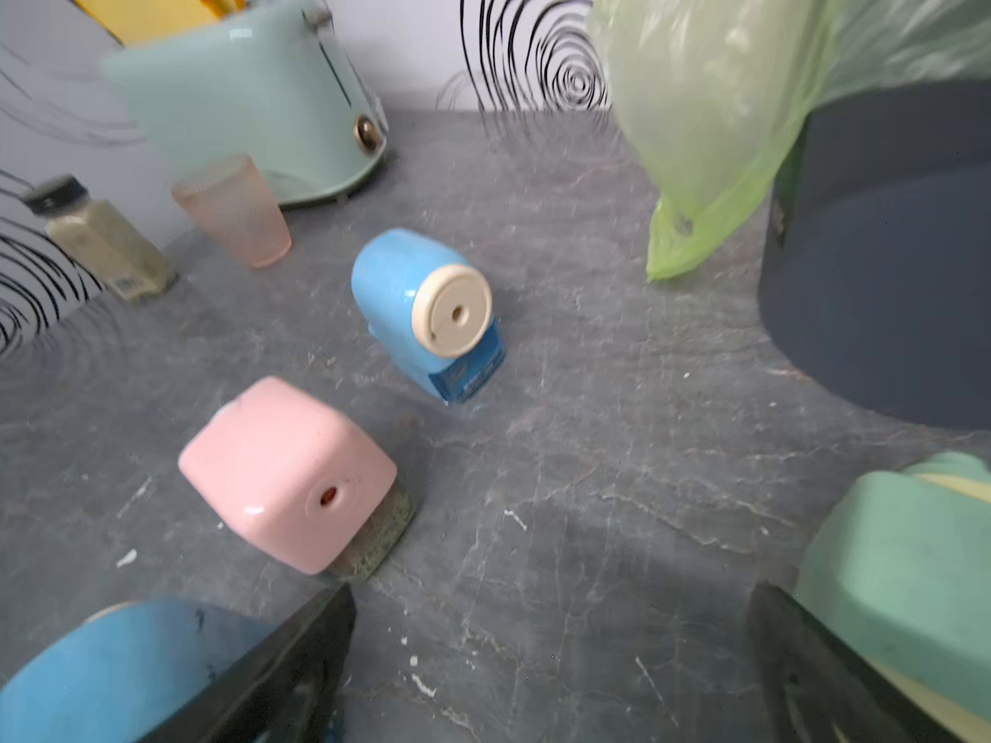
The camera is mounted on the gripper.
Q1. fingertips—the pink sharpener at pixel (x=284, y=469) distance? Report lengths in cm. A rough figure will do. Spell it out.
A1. Twelve centimetres.

